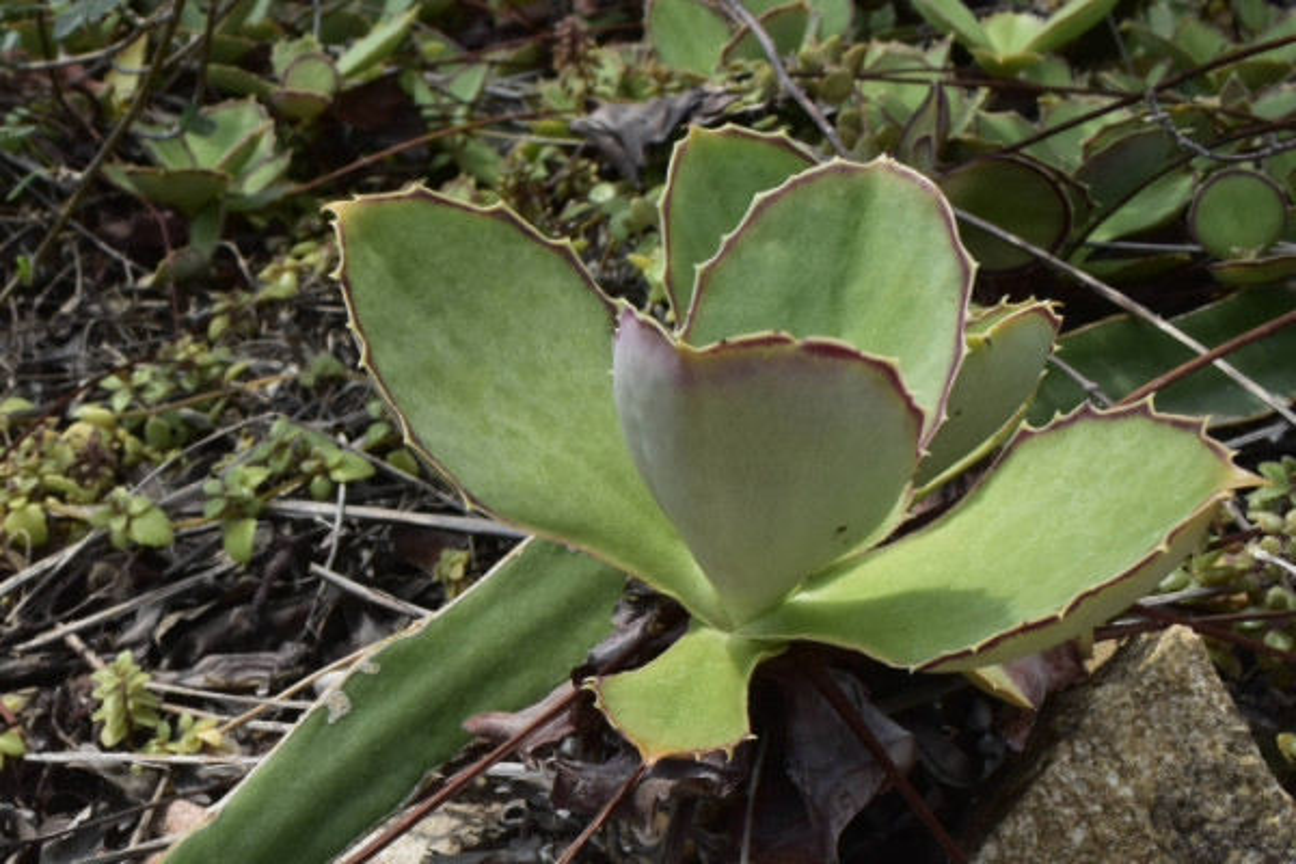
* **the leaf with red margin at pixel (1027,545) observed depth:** 35.7 centimeters
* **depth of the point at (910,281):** 36.7 centimeters
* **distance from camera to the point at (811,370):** 31.5 centimeters
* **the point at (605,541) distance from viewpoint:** 37.7 centimeters
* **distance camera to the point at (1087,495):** 35.5 centimeters
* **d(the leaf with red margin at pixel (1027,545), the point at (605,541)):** 7.8 centimeters
